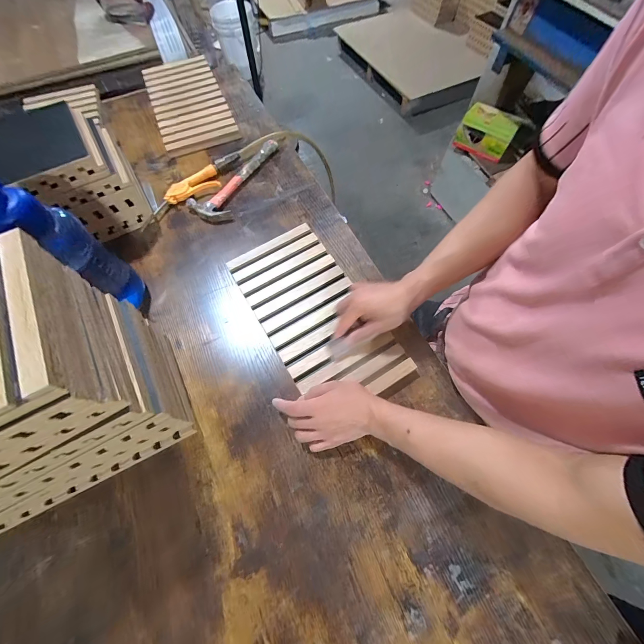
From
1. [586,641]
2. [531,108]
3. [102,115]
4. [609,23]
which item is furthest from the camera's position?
[531,108]

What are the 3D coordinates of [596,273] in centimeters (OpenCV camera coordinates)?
(19.6, -3.4, 21.3)

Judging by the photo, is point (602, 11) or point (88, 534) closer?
point (88, 534)

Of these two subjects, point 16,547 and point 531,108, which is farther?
point 531,108

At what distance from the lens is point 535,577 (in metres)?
0.393

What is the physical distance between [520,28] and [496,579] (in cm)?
171.6

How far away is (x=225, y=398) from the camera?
0.498 meters

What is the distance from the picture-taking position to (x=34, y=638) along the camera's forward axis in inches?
14.61

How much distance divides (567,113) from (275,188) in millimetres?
547

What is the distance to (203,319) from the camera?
560 millimetres

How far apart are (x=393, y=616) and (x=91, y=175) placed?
81.6 centimetres

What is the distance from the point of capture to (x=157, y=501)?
0.431m

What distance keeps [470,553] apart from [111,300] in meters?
0.604

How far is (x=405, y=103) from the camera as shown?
2.350 metres

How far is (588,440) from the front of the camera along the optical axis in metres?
0.259

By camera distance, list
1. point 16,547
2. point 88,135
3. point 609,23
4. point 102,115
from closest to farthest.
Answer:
point 16,547 < point 88,135 < point 102,115 < point 609,23

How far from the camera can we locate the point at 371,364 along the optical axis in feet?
1.627

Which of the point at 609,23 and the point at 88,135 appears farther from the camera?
the point at 609,23

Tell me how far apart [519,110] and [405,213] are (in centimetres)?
78.1

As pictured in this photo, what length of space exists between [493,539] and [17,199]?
773 mm

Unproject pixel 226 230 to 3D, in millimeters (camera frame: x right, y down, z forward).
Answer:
(-205, -197, 640)

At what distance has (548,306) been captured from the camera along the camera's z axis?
0.267m

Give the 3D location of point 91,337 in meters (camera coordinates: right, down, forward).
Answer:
(-0.251, 0.017, 0.325)
